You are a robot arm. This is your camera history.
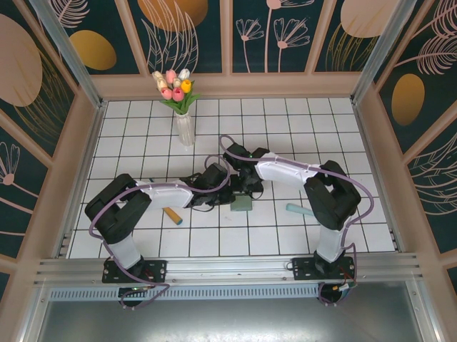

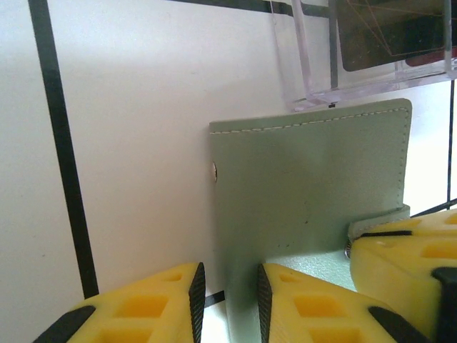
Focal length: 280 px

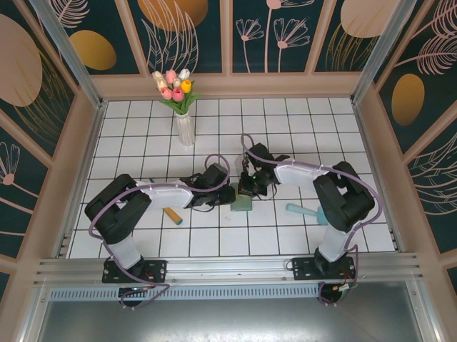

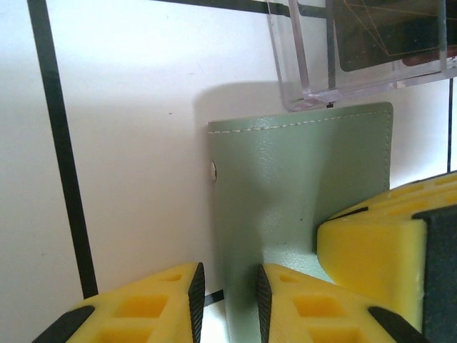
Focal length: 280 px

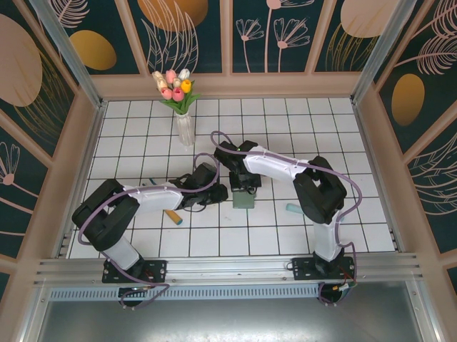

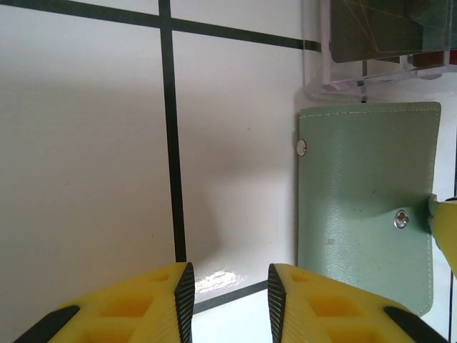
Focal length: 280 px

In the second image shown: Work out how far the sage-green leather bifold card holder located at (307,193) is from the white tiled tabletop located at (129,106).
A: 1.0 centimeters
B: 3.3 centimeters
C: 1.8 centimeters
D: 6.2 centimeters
D
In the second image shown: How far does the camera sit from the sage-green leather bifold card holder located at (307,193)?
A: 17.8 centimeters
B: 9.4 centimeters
B
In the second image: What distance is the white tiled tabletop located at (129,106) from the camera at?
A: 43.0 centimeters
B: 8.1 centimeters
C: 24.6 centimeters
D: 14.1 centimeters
B
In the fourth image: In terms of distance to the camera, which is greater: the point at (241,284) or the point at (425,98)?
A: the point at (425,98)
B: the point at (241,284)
A
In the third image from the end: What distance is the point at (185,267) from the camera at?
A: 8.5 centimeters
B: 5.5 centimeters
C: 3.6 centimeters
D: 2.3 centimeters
A
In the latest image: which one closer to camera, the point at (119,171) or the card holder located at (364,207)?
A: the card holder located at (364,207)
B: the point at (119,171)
B
